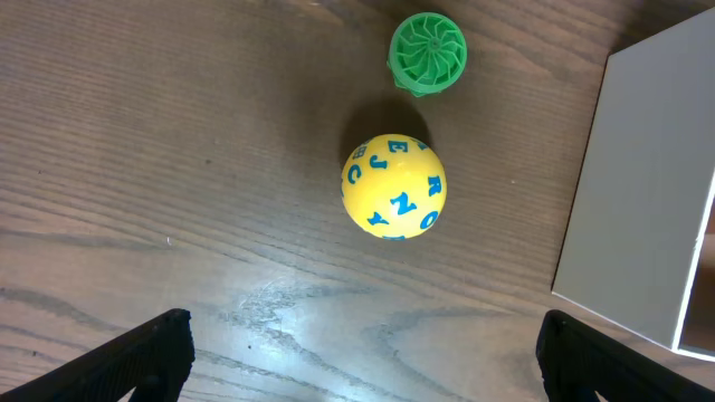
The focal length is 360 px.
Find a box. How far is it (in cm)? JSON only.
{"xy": [634, 274], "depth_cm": 20.5}
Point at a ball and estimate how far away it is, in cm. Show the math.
Pixel: (393, 185)
Endpoints: (341, 187), (446, 187)
Size in pixels = 446 − 341 = 105 px
Actual size ≈ 6.2 cm
Distance from the camera = focal length × actual size / size in pixels = 360 × 6.2 / 105 = 21.3 cm
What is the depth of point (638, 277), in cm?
20.1
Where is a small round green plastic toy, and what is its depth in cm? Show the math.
Pixel: (428, 46)
Endpoints: (390, 68), (464, 37)
Size in pixels = √((464 − 390)² + (68 − 37)²) = 80 px
Actual size ≈ 5.3 cm
Distance from the camera = focal length × actual size / size in pixels = 360 × 5.3 / 80 = 23.9 cm
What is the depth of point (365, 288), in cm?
26.5
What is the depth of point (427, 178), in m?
0.203
